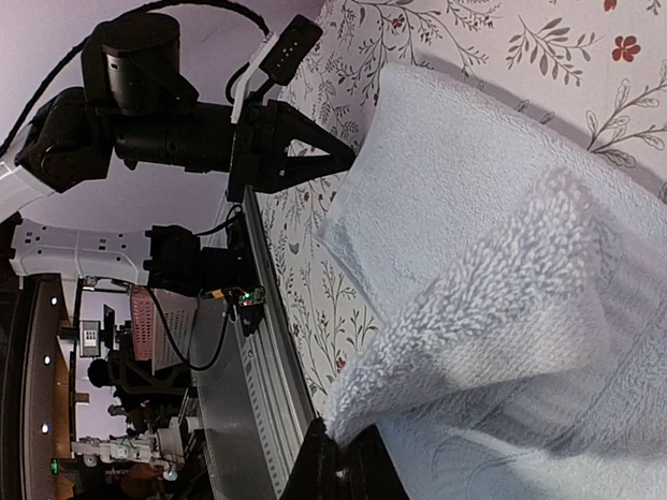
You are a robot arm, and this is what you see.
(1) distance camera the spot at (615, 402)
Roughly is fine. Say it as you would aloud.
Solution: ten centimetres
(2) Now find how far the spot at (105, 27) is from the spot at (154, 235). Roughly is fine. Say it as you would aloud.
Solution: thirty centimetres
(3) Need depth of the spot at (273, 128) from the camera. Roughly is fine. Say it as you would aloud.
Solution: twenty-five centimetres
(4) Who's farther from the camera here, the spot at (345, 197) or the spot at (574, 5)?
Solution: the spot at (345, 197)
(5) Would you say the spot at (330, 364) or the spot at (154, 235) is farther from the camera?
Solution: the spot at (154, 235)
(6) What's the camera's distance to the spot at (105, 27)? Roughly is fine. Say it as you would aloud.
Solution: nineteen centimetres
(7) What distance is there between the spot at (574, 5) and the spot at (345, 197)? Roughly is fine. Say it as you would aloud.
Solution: twenty-four centimetres
